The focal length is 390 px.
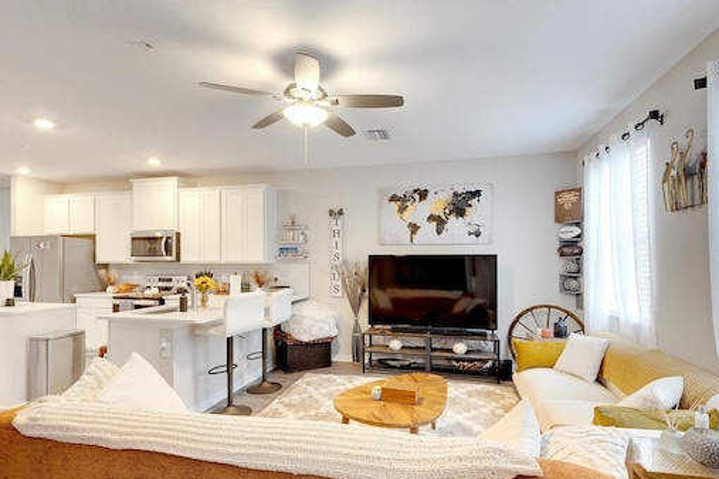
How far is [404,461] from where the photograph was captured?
83cm

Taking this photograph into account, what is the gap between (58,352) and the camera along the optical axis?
12.2ft

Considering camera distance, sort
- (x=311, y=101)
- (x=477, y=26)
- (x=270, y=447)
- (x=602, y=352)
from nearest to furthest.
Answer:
(x=270, y=447) < (x=477, y=26) < (x=311, y=101) < (x=602, y=352)

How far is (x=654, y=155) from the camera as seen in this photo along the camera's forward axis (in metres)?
2.72

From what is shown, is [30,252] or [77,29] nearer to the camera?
[77,29]

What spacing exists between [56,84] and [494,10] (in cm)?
287

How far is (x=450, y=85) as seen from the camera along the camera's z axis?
9.12 feet

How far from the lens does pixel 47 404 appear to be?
1.17 metres

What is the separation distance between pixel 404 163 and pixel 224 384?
330cm

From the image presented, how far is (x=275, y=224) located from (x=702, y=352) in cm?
456

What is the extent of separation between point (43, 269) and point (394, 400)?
5328mm

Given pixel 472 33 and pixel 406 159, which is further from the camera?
pixel 406 159

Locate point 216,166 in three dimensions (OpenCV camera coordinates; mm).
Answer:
(-1862, -941, 5108)

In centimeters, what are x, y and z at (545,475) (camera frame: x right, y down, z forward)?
(39, 50, 79)

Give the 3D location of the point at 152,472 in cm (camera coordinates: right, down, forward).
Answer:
(-52, 59, 95)

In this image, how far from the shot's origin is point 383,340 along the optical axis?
16.3 feet

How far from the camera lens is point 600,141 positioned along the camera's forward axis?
12.4 feet

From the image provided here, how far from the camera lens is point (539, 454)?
114 cm

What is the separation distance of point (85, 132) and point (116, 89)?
1.26 metres

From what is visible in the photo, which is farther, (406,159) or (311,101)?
(406,159)

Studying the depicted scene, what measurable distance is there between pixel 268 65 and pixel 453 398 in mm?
3215

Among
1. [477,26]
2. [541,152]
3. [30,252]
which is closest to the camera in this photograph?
[477,26]

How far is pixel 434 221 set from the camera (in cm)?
486
